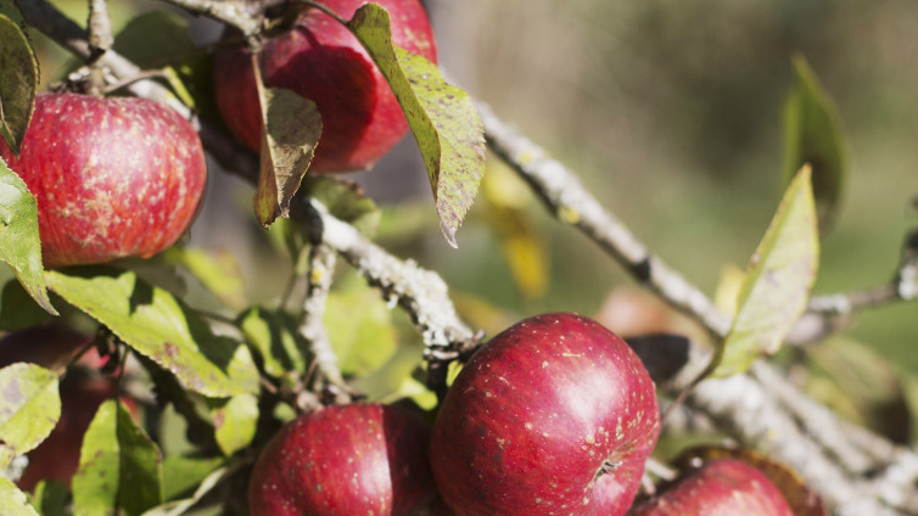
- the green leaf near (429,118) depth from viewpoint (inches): 15.1
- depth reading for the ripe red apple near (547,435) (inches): 15.8
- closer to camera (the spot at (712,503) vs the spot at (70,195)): spot at (70,195)
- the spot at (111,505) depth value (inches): 17.9
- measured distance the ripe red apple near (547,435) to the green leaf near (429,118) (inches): 3.7
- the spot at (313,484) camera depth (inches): 16.6
